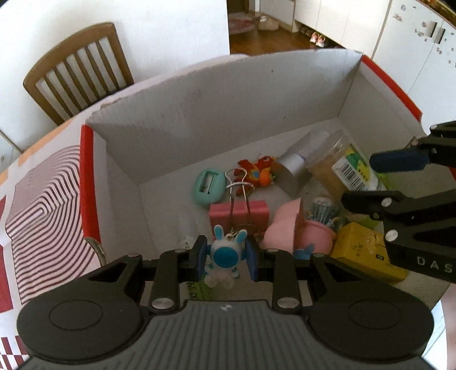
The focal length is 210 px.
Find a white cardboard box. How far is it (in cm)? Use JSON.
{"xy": [217, 113], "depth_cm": 18.0}
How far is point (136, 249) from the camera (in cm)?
14.9
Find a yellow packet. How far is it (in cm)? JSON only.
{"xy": [368, 250], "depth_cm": 13.6}
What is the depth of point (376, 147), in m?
0.202
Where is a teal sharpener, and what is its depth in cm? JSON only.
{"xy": [207, 186], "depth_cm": 20.0}
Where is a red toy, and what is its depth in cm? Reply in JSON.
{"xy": [258, 170], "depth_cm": 20.7}
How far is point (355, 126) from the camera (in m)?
0.224
